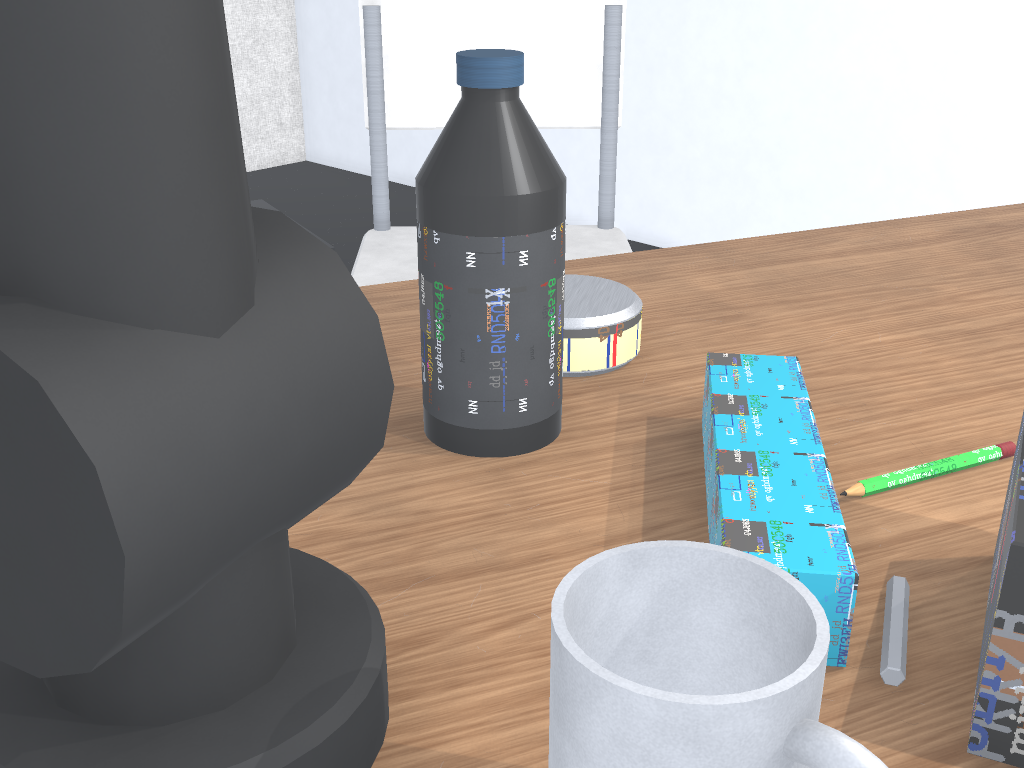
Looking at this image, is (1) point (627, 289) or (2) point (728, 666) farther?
(1) point (627, 289)

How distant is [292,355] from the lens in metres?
0.296

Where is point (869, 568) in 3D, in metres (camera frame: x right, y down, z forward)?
(0.143, 0.074, 0.445)

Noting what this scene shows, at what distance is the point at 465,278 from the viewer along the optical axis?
0.498m

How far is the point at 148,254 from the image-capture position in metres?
0.262

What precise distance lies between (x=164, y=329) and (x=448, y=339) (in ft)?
0.822

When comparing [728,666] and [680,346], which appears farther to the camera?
[680,346]

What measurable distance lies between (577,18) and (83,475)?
5.366 feet

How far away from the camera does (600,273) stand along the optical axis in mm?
792

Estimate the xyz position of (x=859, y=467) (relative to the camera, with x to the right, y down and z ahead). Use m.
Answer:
(0.164, 0.039, 0.523)

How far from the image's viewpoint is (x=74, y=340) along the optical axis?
0.833 feet

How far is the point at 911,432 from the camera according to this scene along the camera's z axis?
0.558 m

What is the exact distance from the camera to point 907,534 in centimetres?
46.9

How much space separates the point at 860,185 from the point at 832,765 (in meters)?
2.816

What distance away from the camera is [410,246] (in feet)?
5.867

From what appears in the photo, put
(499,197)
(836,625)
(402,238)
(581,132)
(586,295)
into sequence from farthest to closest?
(581,132), (402,238), (586,295), (499,197), (836,625)

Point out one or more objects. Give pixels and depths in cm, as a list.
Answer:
- pencil (931, 470): 50.9 cm
- box (776, 482): 43.0 cm
